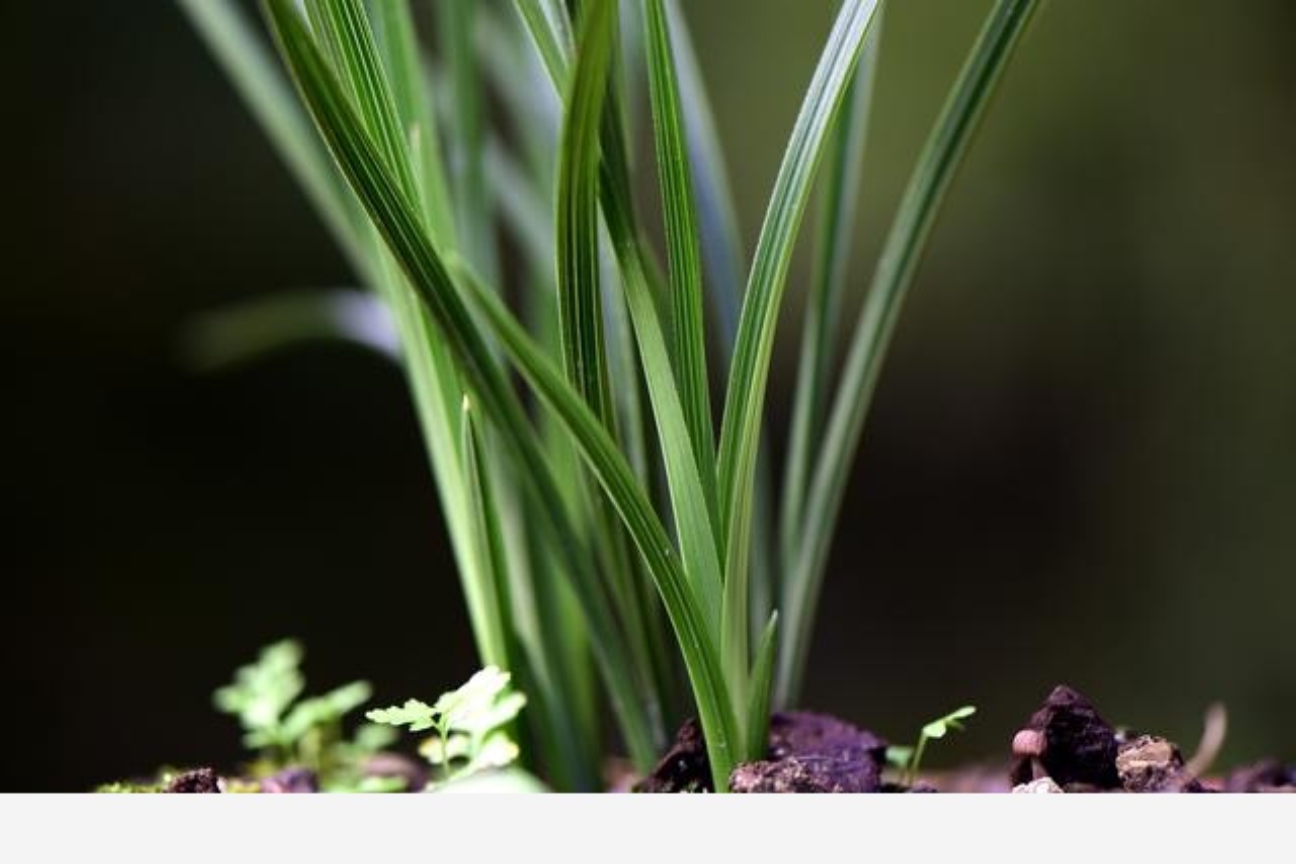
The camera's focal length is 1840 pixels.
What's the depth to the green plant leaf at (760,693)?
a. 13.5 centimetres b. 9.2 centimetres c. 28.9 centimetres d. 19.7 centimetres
c.
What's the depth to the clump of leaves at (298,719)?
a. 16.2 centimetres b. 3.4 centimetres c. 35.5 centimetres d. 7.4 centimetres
c.
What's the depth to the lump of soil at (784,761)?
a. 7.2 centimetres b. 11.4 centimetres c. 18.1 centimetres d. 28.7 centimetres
d.
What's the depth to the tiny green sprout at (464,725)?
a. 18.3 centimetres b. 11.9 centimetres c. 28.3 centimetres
c.
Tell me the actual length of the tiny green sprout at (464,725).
2.3 centimetres
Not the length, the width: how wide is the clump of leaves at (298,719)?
2.5 centimetres
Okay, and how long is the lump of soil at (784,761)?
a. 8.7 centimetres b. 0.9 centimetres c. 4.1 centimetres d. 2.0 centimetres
c.
